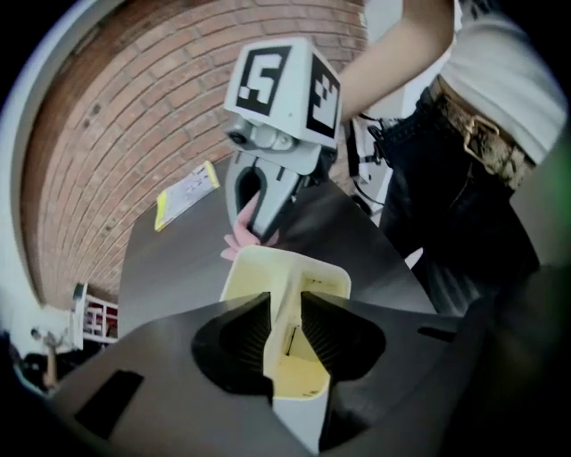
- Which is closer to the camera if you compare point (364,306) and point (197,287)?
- point (364,306)
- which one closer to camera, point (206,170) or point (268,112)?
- point (268,112)
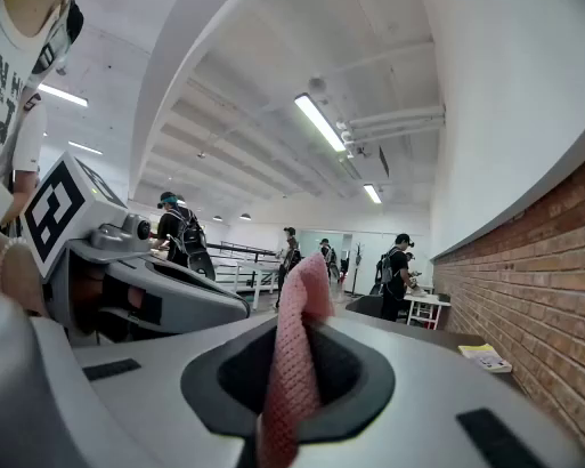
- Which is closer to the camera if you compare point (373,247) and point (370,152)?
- point (370,152)
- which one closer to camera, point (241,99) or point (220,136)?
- point (241,99)
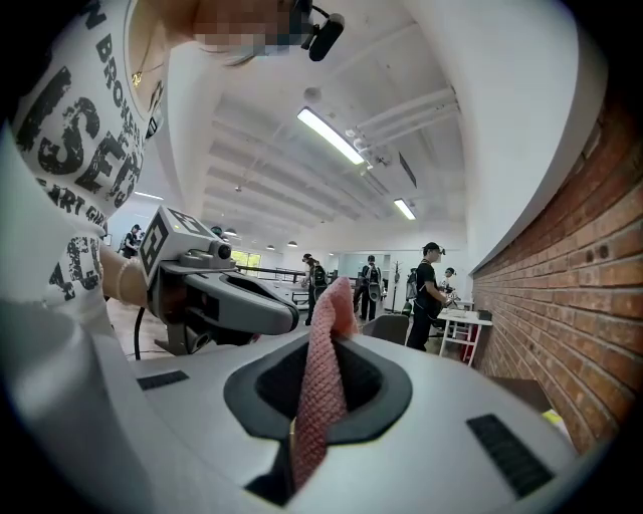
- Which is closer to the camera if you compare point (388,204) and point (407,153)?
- point (407,153)
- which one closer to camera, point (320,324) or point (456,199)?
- point (320,324)
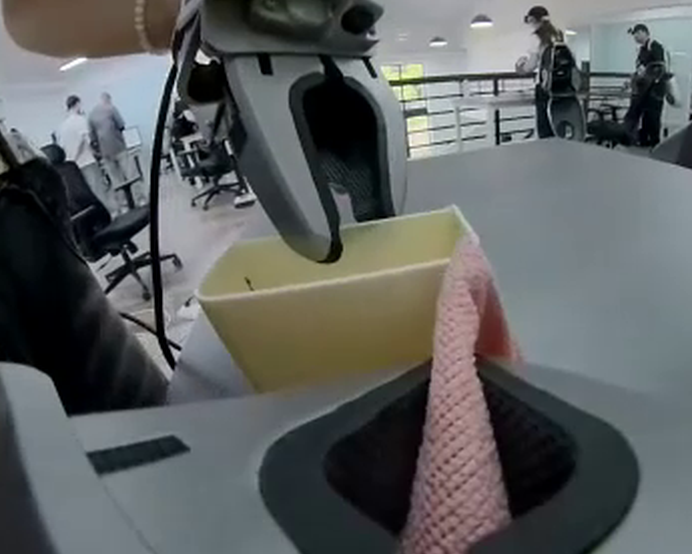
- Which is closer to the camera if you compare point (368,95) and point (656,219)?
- point (368,95)
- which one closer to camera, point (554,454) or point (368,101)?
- point (554,454)
